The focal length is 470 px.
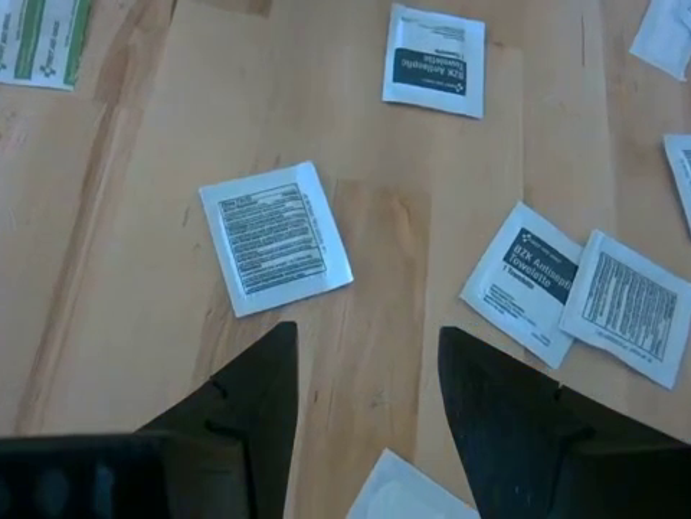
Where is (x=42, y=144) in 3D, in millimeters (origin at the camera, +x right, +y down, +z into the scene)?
(-125, -47, 188)

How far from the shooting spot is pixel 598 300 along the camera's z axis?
205mm

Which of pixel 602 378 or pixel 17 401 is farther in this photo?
pixel 602 378

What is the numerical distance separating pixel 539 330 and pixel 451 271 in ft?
0.144

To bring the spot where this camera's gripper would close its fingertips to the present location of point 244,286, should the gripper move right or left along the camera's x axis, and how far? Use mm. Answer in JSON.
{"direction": "left", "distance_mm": 47}

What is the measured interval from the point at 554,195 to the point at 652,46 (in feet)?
0.388

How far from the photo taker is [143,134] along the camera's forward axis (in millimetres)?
196

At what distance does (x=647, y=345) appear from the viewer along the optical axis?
20.3 centimetres

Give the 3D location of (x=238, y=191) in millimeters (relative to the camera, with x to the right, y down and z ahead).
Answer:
(-45, -29, 195)

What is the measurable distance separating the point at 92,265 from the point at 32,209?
0.112 ft

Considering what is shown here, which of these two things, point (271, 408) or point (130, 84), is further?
point (130, 84)

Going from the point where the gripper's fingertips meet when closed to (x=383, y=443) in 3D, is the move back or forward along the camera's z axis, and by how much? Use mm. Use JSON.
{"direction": "forward", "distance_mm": 65}

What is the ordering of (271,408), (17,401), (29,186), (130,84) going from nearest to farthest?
(271,408)
(17,401)
(29,186)
(130,84)

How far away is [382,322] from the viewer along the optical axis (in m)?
0.188

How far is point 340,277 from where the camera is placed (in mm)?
189

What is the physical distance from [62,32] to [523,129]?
21.8 cm

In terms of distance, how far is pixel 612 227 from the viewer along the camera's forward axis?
219 millimetres

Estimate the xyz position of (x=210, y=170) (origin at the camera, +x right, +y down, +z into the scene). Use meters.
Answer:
(-0.057, -0.037, 0.196)

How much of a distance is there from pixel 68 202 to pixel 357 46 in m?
0.149

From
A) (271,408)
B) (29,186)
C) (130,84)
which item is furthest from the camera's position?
(130,84)

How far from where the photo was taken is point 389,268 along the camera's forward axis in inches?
7.70

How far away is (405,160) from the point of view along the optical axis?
0.213 metres

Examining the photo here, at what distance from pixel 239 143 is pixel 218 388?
0.492ft

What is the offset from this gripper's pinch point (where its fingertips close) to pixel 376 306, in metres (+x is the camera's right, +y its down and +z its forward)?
(0.005, -0.001, 0.080)

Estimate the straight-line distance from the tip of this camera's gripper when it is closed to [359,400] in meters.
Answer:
0.076

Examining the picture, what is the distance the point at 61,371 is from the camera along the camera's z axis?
16.4 cm

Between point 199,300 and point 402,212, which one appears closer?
point 199,300
